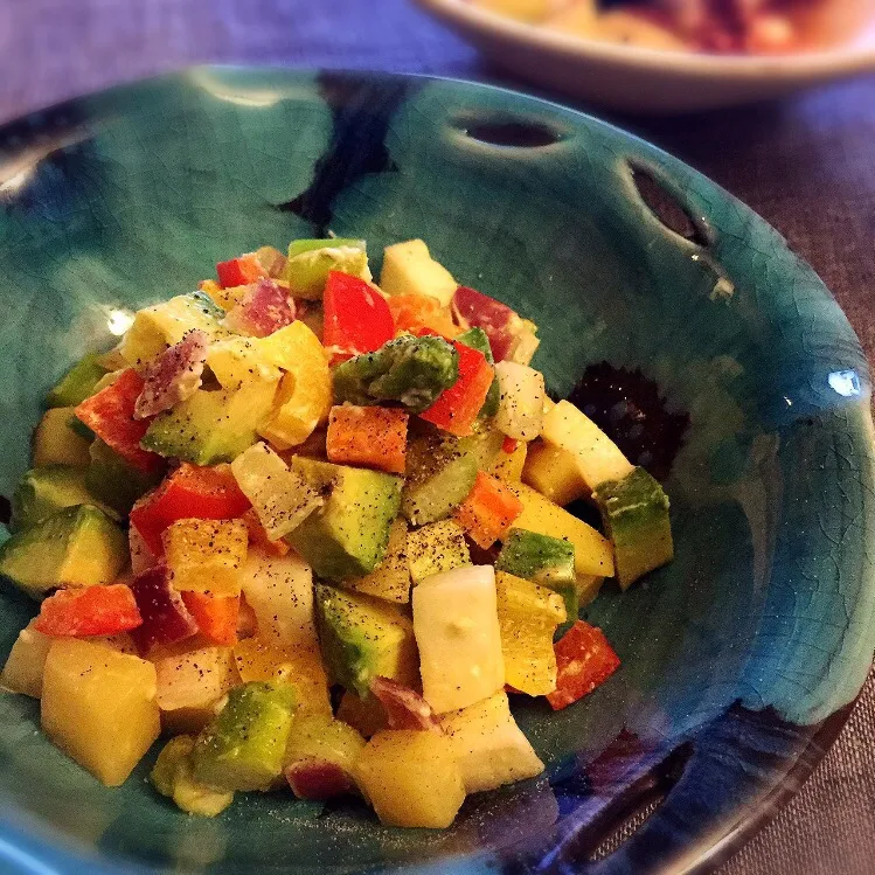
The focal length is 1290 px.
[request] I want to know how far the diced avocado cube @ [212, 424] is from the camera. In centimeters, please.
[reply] About 20.5 cm
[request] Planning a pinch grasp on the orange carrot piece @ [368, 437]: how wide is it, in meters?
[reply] About 0.012 m
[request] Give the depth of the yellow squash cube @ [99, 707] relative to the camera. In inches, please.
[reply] About 7.5 in
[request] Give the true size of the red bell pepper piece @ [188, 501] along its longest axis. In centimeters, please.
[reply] About 1.8 cm
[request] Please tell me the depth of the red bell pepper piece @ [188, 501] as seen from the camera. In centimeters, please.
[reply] About 20.5 cm
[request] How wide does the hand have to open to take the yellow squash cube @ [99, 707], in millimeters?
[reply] About 18 mm
